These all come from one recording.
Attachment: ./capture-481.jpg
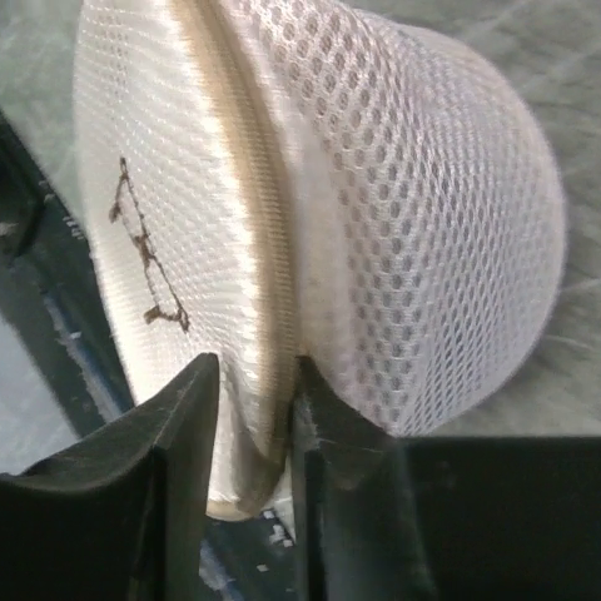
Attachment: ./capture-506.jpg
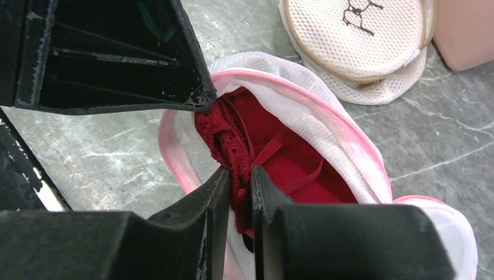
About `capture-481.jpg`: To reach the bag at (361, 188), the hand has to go right.
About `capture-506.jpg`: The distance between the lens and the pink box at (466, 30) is 270 mm.
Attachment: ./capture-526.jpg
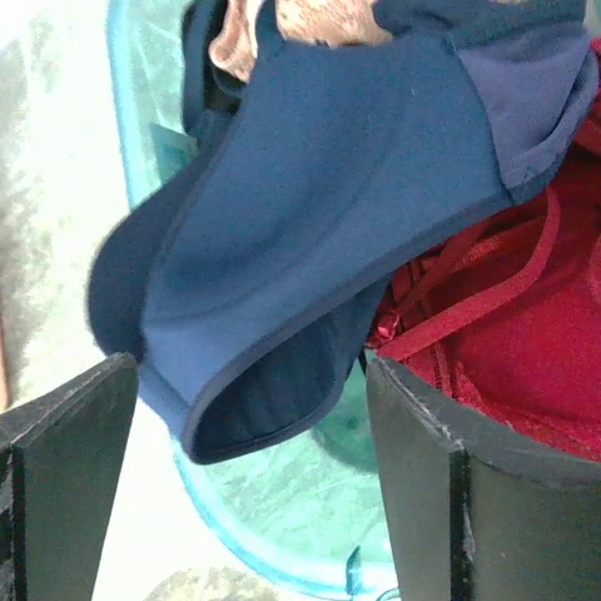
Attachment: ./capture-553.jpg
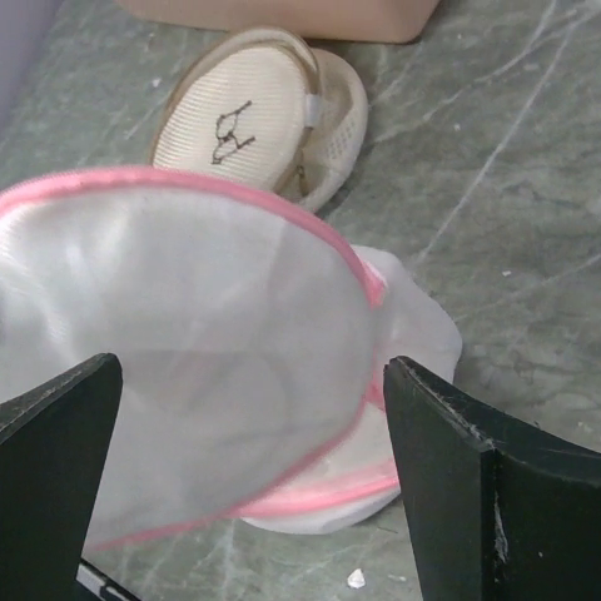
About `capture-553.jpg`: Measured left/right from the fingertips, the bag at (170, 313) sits 21 mm to the left.
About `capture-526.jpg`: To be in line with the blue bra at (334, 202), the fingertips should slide 27 mm to the right.
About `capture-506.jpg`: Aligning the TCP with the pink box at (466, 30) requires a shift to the right.
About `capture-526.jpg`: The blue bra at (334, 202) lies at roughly 189 mm from the camera.
